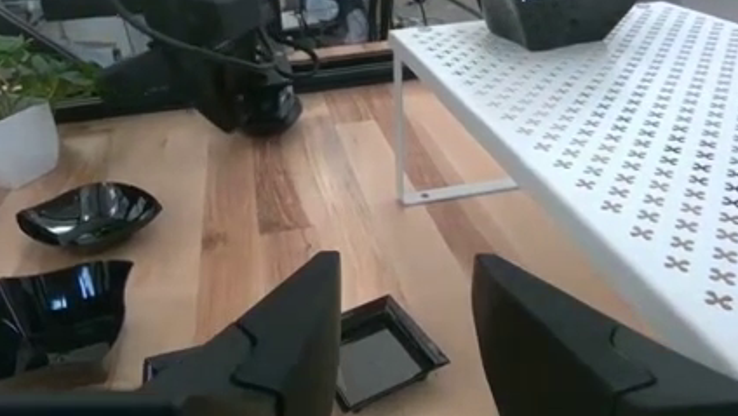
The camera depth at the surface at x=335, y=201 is 466 mm.
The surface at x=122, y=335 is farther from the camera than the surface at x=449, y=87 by 49 mm.
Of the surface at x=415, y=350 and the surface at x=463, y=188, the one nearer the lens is the surface at x=415, y=350.
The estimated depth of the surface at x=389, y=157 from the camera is 528 mm.
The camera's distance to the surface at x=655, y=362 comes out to 66 mm.
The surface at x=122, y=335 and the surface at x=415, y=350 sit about 178 mm from each other.
